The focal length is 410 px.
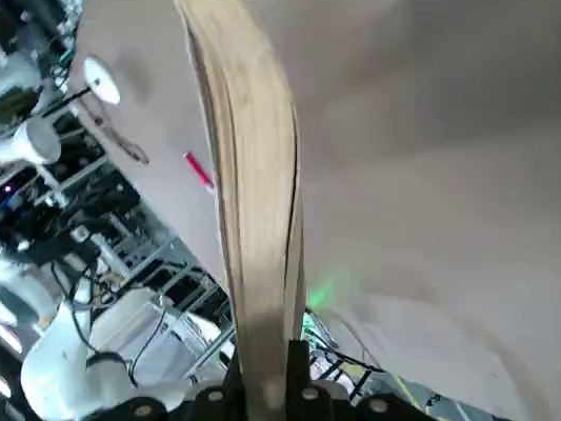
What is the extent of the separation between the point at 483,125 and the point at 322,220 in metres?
0.417

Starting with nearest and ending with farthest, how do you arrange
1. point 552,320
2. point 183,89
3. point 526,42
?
point 526,42 → point 552,320 → point 183,89

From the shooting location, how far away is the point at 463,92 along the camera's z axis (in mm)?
426

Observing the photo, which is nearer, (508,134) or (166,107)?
(508,134)

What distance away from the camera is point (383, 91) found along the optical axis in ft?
1.647

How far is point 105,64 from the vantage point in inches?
42.89

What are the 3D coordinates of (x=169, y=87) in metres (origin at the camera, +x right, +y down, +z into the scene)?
(-0.244, -0.272, 0.913)

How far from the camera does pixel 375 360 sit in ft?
3.630

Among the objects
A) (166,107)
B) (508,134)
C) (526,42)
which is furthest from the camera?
(166,107)

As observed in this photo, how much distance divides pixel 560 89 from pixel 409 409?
1.238ft

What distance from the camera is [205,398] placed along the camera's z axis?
0.353 feet

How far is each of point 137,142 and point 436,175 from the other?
3.414 ft

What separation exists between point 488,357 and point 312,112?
53.7cm

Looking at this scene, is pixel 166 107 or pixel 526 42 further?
pixel 166 107

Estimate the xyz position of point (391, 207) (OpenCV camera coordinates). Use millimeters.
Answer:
(174, -4, 635)

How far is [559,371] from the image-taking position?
23.73 inches

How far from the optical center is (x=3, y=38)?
51.72 inches

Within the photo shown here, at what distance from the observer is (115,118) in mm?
1319

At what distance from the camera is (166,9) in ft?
2.389

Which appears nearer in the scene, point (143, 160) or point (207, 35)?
point (207, 35)

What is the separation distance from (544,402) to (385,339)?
350 millimetres

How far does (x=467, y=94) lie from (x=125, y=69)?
2.831 ft

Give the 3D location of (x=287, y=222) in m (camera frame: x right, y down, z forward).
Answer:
(0.002, 0.004, 0.121)
